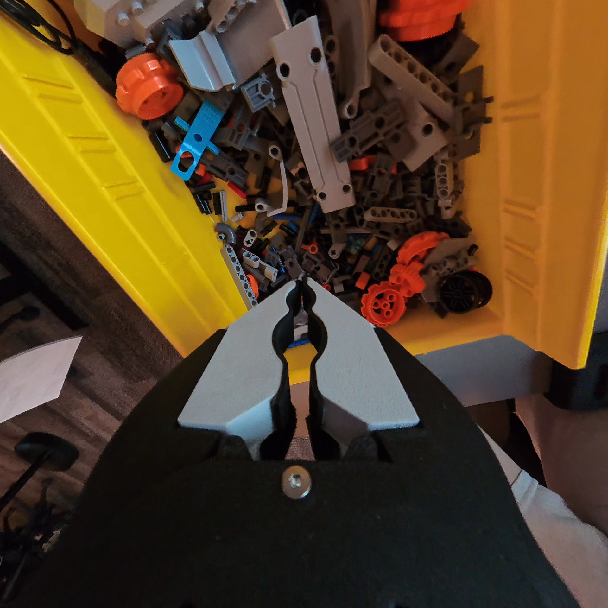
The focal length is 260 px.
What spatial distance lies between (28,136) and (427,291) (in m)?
0.243

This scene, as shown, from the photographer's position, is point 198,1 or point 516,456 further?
point 516,456

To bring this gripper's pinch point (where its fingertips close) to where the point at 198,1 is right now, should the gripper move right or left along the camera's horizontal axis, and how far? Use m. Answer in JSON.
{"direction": "left", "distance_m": 0.048}

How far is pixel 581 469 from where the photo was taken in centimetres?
26.7

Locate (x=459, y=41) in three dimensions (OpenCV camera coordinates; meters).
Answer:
(0.070, -0.118, 0.115)

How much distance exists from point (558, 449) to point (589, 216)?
1.116 ft

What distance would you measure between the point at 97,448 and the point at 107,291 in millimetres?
1448

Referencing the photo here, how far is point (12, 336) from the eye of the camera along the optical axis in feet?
4.213

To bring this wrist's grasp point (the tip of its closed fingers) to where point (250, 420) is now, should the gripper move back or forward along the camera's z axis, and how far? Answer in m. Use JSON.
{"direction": "back", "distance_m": 0.086}

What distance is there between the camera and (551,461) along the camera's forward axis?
0.314 m

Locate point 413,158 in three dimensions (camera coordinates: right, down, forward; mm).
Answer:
(63, -84, 147)

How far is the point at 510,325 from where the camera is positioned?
0.185m

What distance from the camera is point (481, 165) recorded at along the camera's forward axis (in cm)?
15.0

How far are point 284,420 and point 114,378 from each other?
5.718 feet

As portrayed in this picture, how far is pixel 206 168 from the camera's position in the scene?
17.8 cm

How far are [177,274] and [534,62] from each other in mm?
197

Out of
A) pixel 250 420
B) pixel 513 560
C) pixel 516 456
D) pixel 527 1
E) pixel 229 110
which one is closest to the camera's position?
pixel 513 560

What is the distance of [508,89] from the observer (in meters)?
0.116

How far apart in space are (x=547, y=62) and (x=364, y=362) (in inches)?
5.24

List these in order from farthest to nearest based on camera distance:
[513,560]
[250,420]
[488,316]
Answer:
[488,316] → [250,420] → [513,560]

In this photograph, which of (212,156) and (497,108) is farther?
(212,156)

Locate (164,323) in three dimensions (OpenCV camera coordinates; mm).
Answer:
(-79, 11, 145)

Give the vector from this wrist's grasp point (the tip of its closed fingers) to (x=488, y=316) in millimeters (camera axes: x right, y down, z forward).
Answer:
(142, 24, 43)

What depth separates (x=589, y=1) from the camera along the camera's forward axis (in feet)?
0.262

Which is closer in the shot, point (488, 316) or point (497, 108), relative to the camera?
point (497, 108)

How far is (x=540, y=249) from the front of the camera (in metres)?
0.133

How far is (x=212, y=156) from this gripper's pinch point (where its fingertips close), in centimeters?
11.0
